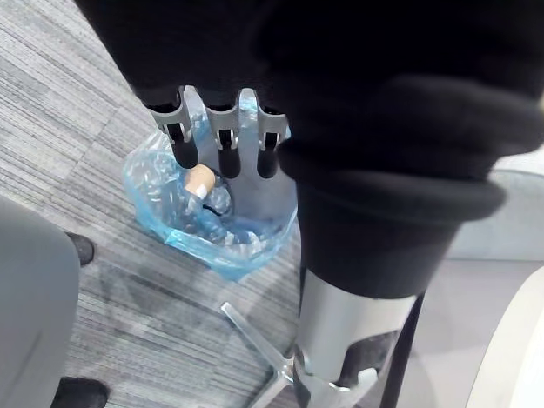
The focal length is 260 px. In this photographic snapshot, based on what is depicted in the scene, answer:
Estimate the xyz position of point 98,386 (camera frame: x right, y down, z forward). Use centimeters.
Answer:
(-31.9, 33.7, 48.5)

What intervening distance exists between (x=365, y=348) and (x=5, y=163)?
0.625 meters

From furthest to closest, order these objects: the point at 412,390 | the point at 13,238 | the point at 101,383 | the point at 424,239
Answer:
1. the point at 412,390
2. the point at 101,383
3. the point at 13,238
4. the point at 424,239

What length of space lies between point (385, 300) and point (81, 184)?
587 millimetres

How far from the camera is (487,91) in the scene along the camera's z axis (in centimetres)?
5.1

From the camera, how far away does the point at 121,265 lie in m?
0.525

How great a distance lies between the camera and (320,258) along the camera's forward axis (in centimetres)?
7.0

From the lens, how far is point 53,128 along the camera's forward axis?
0.496 m

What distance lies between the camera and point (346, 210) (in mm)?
60

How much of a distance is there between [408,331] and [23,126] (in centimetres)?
118.7

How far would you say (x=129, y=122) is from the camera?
551 millimetres

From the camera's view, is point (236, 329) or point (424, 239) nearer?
point (424, 239)

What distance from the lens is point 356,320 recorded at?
75mm

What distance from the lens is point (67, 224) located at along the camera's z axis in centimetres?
49.1

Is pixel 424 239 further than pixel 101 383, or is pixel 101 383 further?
pixel 101 383

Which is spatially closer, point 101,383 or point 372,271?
point 372,271

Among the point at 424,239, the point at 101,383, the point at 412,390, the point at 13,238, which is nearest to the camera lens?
the point at 424,239

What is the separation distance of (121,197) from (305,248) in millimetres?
554

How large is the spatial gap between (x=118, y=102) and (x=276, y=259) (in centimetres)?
49.6

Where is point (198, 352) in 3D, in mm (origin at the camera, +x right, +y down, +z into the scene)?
(-164, 330, 582)

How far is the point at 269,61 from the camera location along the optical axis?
6.2 centimetres

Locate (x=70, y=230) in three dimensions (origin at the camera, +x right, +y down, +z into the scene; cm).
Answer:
(-36.9, 4.8, 49.2)

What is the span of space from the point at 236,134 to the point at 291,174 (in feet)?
0.374
